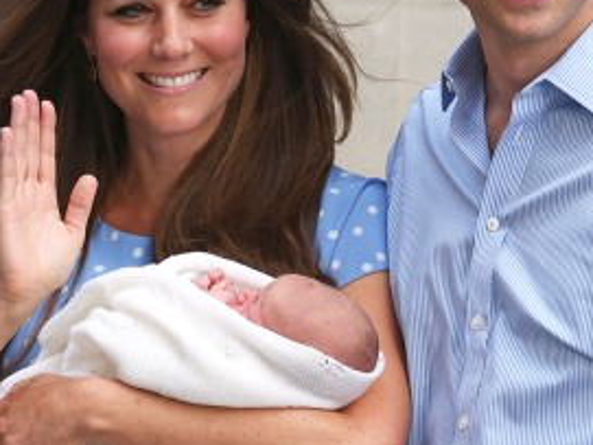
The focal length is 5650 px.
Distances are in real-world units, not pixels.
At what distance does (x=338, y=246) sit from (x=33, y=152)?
0.41m

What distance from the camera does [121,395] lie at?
589 centimetres

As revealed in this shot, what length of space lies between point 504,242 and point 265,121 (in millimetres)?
832

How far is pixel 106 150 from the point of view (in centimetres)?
662

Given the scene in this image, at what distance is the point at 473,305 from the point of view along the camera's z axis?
18.6ft

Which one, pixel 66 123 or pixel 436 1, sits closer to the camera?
pixel 66 123

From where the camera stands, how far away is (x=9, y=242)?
19.2 feet

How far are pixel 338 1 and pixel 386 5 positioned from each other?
0.07 meters

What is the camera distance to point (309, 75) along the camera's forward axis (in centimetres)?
647

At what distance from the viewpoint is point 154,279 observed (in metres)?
5.90

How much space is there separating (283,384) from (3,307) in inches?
12.0

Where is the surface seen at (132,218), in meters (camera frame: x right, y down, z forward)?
(-0.19, -0.01, 6.49)

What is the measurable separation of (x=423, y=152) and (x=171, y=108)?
29 cm

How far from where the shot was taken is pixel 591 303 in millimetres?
5473

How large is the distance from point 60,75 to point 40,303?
1.66 feet

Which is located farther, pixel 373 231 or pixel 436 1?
pixel 436 1

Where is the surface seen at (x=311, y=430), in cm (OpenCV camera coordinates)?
(2, 21, 583)

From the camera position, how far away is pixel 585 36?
560 cm

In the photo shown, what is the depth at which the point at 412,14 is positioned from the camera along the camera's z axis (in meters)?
8.48

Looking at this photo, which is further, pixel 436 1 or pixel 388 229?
pixel 436 1

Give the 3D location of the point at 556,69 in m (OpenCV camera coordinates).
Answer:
(0.26, -0.15, 5.57)
